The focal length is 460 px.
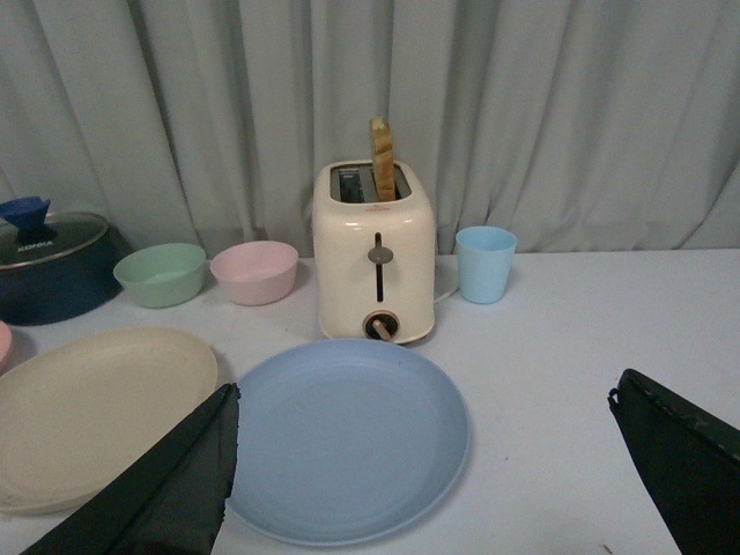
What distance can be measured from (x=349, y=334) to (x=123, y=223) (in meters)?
0.406

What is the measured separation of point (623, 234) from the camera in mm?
698

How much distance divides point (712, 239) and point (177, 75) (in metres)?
0.806

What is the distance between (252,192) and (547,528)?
0.537 metres

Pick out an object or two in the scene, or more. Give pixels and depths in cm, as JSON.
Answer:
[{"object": "blue plate", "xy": [348, 439], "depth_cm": 41.0}]

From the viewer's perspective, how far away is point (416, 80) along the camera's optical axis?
55.7 cm

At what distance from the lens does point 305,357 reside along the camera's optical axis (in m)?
0.488

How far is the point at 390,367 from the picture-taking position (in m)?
0.482

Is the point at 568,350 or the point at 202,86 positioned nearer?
the point at 568,350

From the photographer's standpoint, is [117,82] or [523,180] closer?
[117,82]

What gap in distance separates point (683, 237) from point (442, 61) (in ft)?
1.543

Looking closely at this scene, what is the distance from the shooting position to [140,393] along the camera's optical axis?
1.540 feet

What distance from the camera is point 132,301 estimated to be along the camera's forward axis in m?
0.635

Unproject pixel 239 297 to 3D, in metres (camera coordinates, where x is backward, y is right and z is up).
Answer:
(-0.602, -0.171, -0.019)

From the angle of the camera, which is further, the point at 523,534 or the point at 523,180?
the point at 523,180

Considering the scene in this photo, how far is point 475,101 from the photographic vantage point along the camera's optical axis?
1.947 ft

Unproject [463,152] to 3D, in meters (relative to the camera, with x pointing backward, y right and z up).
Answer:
(-0.627, 0.126, 0.179)

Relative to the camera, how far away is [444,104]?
572 mm
